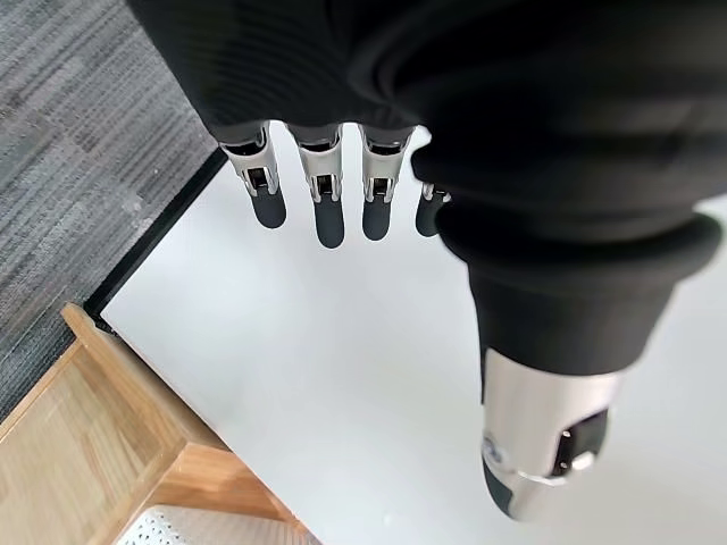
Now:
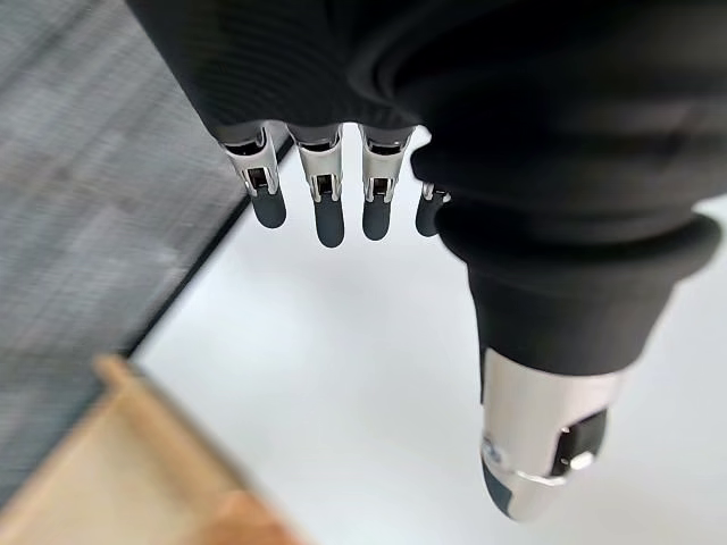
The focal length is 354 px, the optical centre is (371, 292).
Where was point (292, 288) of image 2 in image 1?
[266, 241]
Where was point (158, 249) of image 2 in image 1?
[119, 194]
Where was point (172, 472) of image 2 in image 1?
[132, 422]
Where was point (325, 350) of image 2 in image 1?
[299, 304]
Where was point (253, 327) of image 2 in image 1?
[224, 280]
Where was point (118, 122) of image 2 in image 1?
[77, 46]
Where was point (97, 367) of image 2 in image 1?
[52, 317]
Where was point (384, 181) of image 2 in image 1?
on the gripper
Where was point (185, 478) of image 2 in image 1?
[146, 427]
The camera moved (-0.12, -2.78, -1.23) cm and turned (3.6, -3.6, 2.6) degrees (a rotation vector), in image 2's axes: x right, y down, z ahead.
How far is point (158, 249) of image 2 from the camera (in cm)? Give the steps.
Same point in image 1: (119, 194)
Lens distortion: small
Without the rotation = (119, 194) rotated by (-3.6, 3.6, -2.6) degrees = (151, 231)
Shift in y = 231 - 249 = -18 px
Pixels from centre = 231 - 292 = -61 px
Depth = (focal length × move down - pixels from centre × move ahead) / shift = (354 × (-2.78) - (-61) × (-1.23)) / (-18) = (-984.12 - 75.03) / (-18) = -1059.15 / (-18) = 58.8 cm
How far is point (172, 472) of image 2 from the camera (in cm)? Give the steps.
Same point in image 1: (132, 422)
Lens distortion: small
Without the rotation = (132, 422) rotated by (-3.6, 3.6, -2.6) degrees = (164, 452)
Shift in y = 452 - 472 = -20 px
Pixels from centre = 452 - 292 = 160 px
Depth = (focal length × move down - pixels from centre × move ahead) / shift = (354 × (-2.78) - 160 × (-1.23)) / (-20) = (-984.12 - (-196.8)) / (-20) = -787.32 / (-20) = 39.4 cm
